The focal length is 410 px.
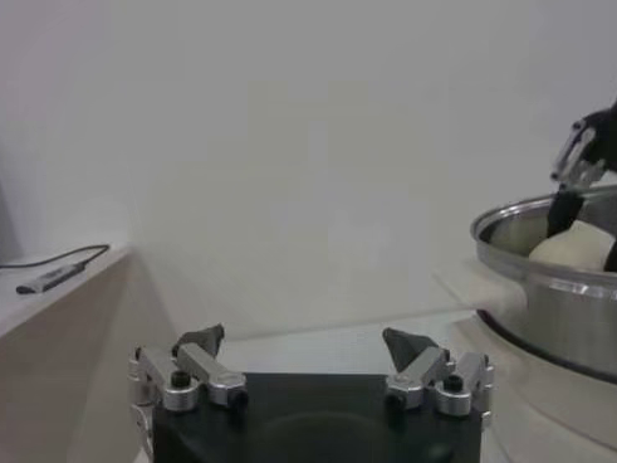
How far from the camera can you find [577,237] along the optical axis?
0.354 meters

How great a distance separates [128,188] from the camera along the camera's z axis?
2.232 ft

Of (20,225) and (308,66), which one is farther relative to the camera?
(20,225)

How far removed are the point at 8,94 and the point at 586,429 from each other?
857 mm

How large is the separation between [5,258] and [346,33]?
0.696 metres

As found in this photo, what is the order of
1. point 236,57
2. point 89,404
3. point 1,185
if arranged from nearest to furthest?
point 236,57, point 1,185, point 89,404

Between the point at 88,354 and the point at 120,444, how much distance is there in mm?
202

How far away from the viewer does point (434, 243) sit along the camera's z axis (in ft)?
2.262

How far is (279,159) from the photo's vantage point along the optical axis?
665mm

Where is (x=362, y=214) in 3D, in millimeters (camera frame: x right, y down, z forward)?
(88, -28, 682)

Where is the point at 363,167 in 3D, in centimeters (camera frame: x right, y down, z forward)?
(8.8, -10.1, 66.6)

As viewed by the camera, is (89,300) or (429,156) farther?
(89,300)

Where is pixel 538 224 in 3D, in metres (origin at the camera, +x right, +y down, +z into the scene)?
(0.252, -0.008, 0.463)

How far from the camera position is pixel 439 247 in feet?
2.264

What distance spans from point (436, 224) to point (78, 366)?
2.314ft

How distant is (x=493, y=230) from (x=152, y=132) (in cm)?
52.2

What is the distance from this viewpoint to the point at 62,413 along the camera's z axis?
0.790 meters

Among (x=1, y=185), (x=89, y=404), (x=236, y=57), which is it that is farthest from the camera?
(x=89, y=404)

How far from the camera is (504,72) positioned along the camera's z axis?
63.0cm

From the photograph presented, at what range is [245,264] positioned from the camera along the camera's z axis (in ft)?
2.314

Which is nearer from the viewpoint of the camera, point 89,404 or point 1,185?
point 1,185

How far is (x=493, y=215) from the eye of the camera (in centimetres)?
44.7

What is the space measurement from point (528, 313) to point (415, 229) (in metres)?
0.379
